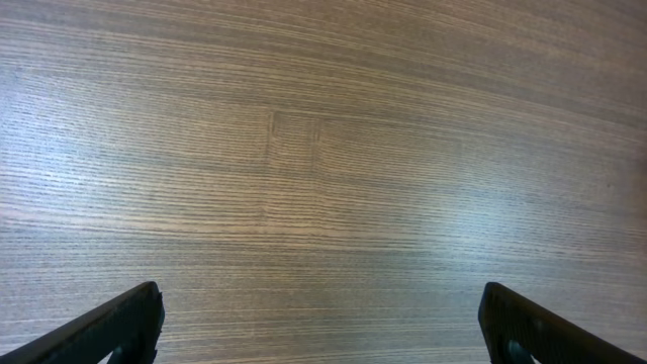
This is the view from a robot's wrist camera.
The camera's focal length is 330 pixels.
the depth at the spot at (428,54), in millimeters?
Approx. 293mm.
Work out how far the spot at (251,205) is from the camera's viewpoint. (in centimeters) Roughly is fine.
Approx. 24cm.
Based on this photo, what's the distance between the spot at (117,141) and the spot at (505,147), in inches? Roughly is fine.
Approx. 13in.
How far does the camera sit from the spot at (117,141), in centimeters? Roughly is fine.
Approx. 22cm.
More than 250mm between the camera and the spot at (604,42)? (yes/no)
Yes.
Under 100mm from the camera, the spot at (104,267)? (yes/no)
No.
